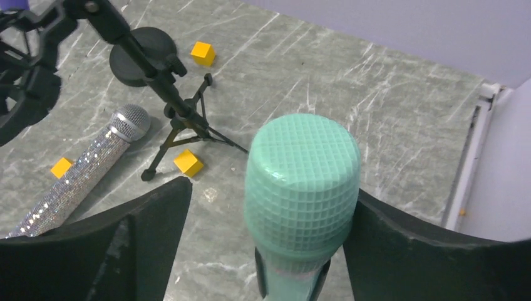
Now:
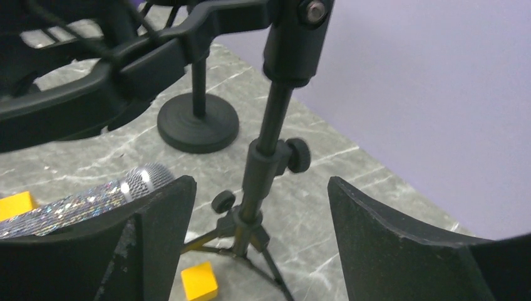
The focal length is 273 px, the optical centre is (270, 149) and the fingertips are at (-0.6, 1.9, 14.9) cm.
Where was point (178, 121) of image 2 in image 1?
[127, 65]
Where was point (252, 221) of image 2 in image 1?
[186, 114]
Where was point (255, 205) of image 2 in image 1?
[179, 104]
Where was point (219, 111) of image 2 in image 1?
[153, 40]
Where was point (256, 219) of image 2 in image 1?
[189, 112]
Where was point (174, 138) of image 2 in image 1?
[131, 79]
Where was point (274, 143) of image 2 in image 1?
[150, 67]
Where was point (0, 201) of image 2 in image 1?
[52, 169]
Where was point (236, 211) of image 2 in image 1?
[176, 113]
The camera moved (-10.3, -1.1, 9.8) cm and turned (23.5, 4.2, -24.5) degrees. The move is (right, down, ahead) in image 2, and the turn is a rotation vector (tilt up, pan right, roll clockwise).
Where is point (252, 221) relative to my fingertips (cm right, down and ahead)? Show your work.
In image 1: (186, 114)
Lens distortion: small
Without the rotation = (186, 114) rotated by (-23.5, -4.2, 24.5) degrees = (162, 187)
Disparity in x = 162 − 252 = -90 px
Pixels from centre = 162 − 270 = -108 px
Depth = (focal length × move right − pixels from centre × move ahead) ÷ disparity = (273 × (-10.3) − (-108) × 9.8) ÷ (-90) = (-2811.9 − (-1058.4)) ÷ (-90) = -1753.5 ÷ (-90) = 19.5 cm
Right of the camera = (x − centre x) × depth ÷ focal length = (252 − 270) × 19.5 ÷ 273 = -1.3 cm
Down from the camera = (y − centre y) × depth ÷ focal length = (221 − 149) × 19.5 ÷ 273 = 5.1 cm
Offset = (right, down, depth) − fingertips = (-1.3, 5.1, 19.5) − (-0.6, 1.9, 14.9) = (-0.7, 3.2, 4.6) cm
Between the fingers? no
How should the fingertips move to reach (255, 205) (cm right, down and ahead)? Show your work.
In image 1: (179, 104)
Lens distortion: small
Without the rotation = (179, 104) rotated by (-23.5, -4.2, 24.5) degrees = (161, 175)
Disparity in x = 161 − 255 = -94 px
Pixels from centre = 161 − 270 = -109 px
Depth = (focal length × move right − pixels from centre × move ahead) ÷ disparity = (273 × (-10.3) − (-109) × 9.8) ÷ (-94) = (-2811.9 − (-1068.2)) ÷ (-94) = -1743.7 ÷ (-94) = 18.6 cm
Right of the camera = (x − centre x) × depth ÷ focal length = (255 − 270) × 18.6 ÷ 273 = -1.0 cm
Down from the camera = (y − centre y) × depth ÷ focal length = (205 − 149) × 18.6 ÷ 273 = 3.8 cm
Offset = (right, down, depth) − fingertips = (-1.0, 3.8, 18.6) − (-0.6, 1.9, 14.9) = (-0.4, 1.9, 3.7) cm
Between the fingers? no
